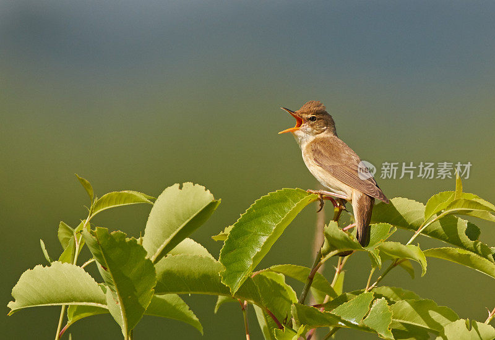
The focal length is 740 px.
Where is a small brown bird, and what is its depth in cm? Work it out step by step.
Position in the image: (335, 164)
Endpoints: (301, 107), (369, 242)
Size in pixels = sqrt((369 - 301)**2 + (242 - 107)**2) = 151 px
Real size ~ 10.5 cm
Distance = focal length * real size / size in pixels = 740 * 10.5 / 151 = 51.5 cm
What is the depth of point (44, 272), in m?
0.270
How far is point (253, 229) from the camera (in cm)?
27.7
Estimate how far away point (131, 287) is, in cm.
25.0
